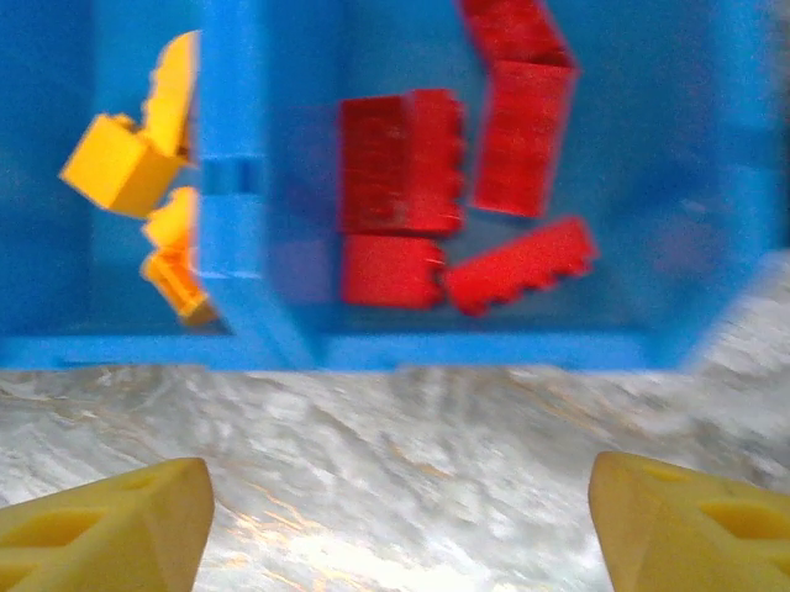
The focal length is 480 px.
Operator: Fingers open to 1 cm. Is the sloped red plastic brick at (561, 249) narrow enough for them? Return a boolean.
Robot: false
Operator: Relative to the blue plastic bin at (670, 167), how far left/right, up/down and forward/back is the sloped red plastic brick at (561, 249), using the camera's directions?
Robot: 2.0 cm to the left, 2.3 cm down, 4.8 cm forward
